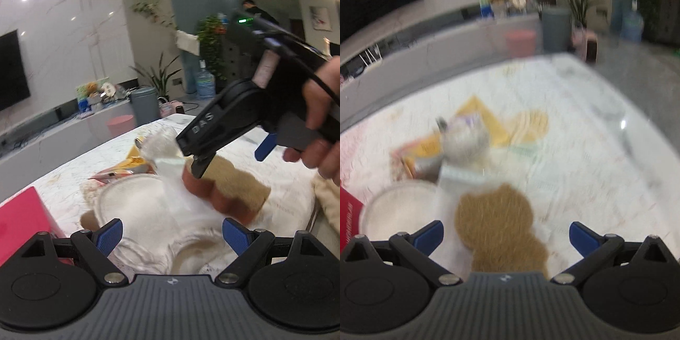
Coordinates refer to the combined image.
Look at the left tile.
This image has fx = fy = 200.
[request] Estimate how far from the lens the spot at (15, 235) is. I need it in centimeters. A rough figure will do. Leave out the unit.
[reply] 14
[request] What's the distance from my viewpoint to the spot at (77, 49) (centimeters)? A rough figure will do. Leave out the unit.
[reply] 145
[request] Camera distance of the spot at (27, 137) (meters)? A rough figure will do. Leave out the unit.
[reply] 1.42
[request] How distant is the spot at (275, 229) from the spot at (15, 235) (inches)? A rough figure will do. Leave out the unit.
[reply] 12
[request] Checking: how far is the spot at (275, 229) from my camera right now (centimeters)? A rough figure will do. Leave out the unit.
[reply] 23
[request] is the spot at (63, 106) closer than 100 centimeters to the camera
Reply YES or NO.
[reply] NO.
